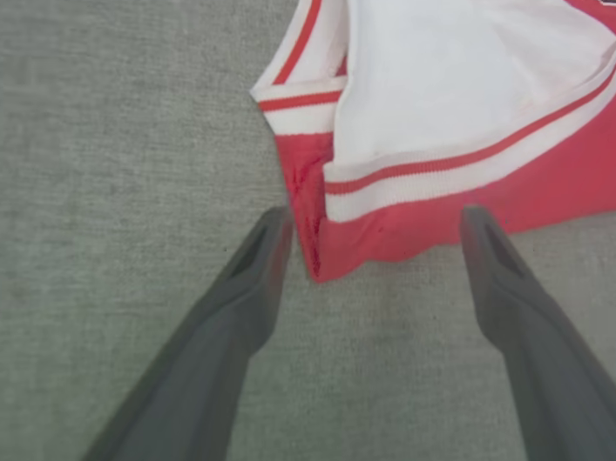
Question: Looking at this photo, is the surface at (484,239) or the surface at (23,70) farther from where the picture was taken?
Answer: The surface at (23,70)

Question: From the viewpoint of this shot, is the surface at (285,103) under 30 centimeters away? Answer yes or no.
Answer: Yes

Question: From the camera, how far is the surface at (494,143) in centimeters?
Answer: About 14 centimeters

Question: Estimate depth: the surface at (61,36). [centimeters]
Answer: About 14 centimeters

Question: Distance of the surface at (405,3) from camera < 6.6 centimeters? Answer yes or no.
Answer: No

Question: Give me the depth of the surface at (84,175). [centimeters]
Answer: About 13 centimeters

